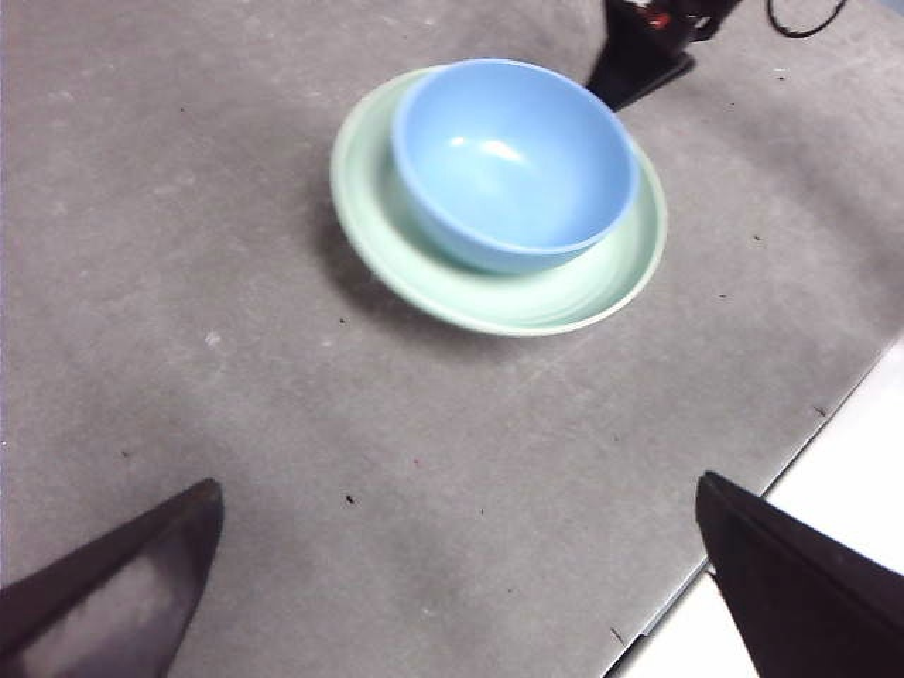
Lateral shift needed to align the end effector with the blue bowl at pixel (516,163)? Answer in a sentence.
=> The left-right offset of the blue bowl with respect to the end effector is 3.6 cm right.
Along the approach vector, what's the offset from the TCP to the plate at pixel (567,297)? Answer in a sentence.
=> In the pointing direction, the distance still to close between the jaws and the plate is 28.8 cm.
Lateral shift needed to align the end effector with the plate? Answer in a sentence.
=> Taken left-right from the claw, the plate is located 6.6 cm right.
What's the remaining forward stroke to the blue bowl? Answer in a sentence.
=> The fingertips would draw level with the blue bowl after a forward move of 35.6 cm.
In the image, to point at the blue bowl, up or down for the end effector? Answer in a sentence.
=> In my own camera frame, to point at the blue bowl I have to go up.
